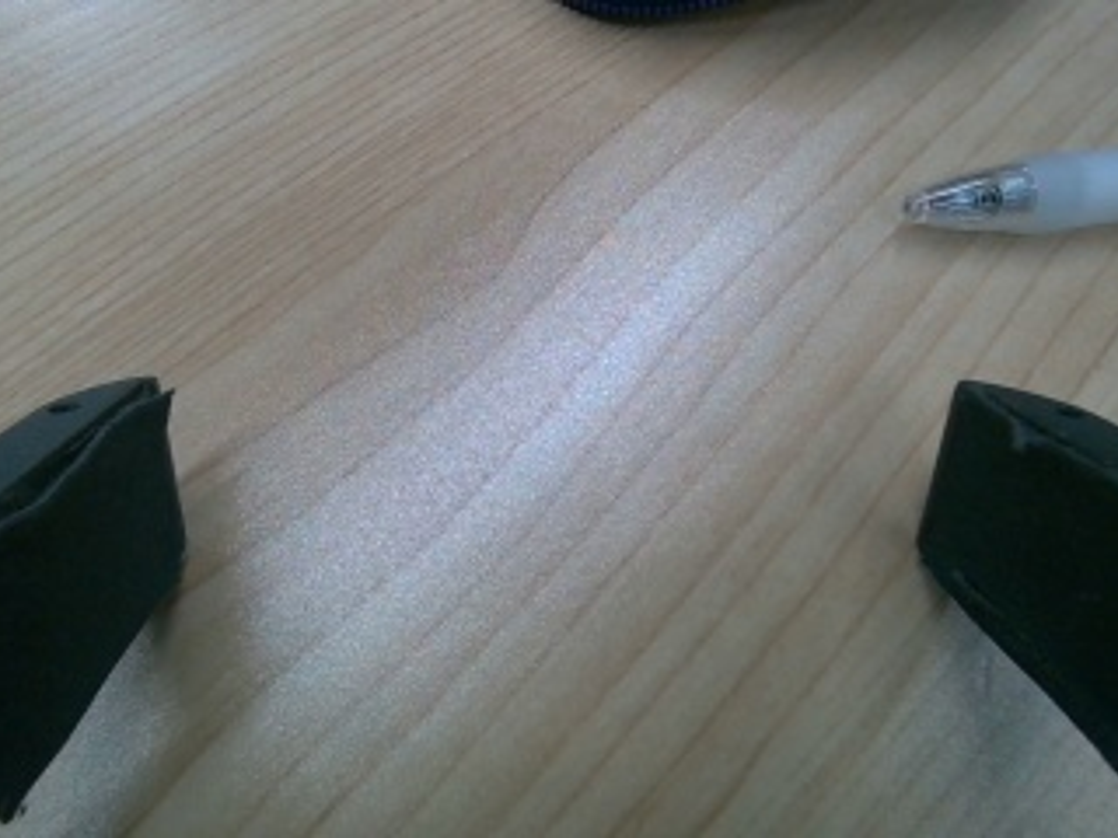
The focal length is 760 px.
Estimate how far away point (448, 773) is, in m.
0.086
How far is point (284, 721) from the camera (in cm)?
8.8
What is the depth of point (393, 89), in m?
0.126
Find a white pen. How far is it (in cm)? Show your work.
Position in the image: (1067, 190)
Edges: (1070, 151), (1078, 224)
Size in the image = √((1078 − 1070)² + (224 − 151)²) = 73 px
Actual size ≈ 1.1 cm
Depth = focal length × actual size ÷ size in the image = 760 × 1.1 ÷ 73 = 11.5 cm
